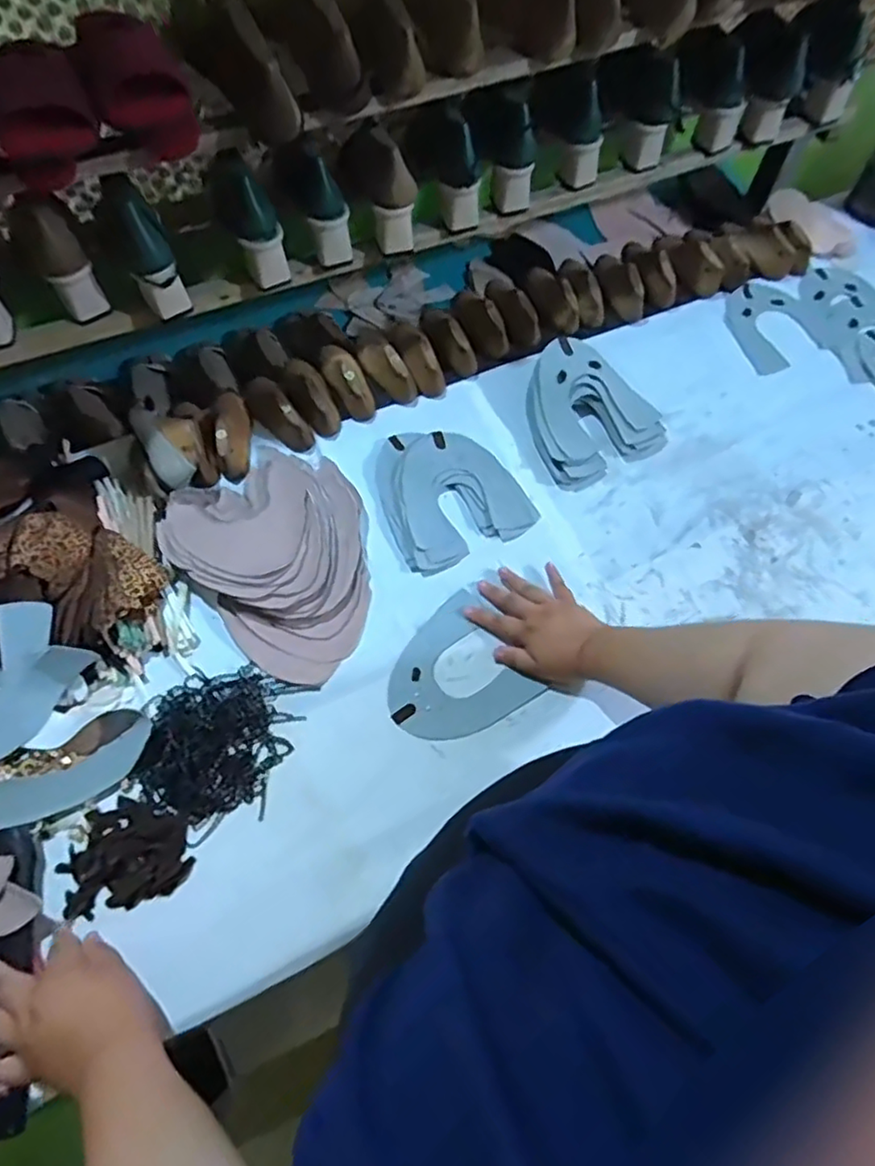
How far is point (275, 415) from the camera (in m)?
0.847
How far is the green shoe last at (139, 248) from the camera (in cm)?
76.0
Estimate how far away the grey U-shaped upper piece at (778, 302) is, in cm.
99.2
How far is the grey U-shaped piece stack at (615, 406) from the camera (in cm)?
86.8
